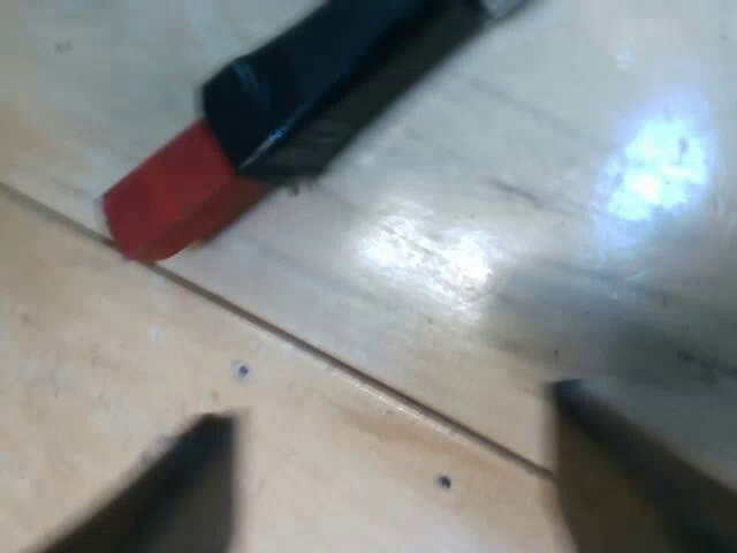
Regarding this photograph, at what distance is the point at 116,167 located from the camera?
8.67 inches

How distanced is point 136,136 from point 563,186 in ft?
0.423

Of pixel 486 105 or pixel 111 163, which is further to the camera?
pixel 111 163

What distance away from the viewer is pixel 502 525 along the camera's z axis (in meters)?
0.186

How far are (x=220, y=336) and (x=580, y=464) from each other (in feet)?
0.430

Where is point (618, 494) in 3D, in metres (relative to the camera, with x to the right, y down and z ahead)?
(0.034, 0.029, 0.099)

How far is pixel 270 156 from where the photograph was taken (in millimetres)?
164

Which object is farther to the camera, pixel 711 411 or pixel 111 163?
pixel 111 163

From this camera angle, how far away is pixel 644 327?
16.0 centimetres

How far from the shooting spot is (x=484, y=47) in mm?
163

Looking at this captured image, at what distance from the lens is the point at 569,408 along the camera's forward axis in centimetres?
11.5

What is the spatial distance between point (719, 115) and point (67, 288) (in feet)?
0.664

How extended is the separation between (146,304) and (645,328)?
0.492ft

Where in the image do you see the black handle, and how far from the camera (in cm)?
(335,81), 15.4 cm

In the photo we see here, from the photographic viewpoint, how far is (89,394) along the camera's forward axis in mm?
246

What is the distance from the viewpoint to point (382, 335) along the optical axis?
190 millimetres

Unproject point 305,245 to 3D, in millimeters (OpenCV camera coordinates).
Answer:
(-20, -12, 196)

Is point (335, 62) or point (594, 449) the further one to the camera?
point (335, 62)
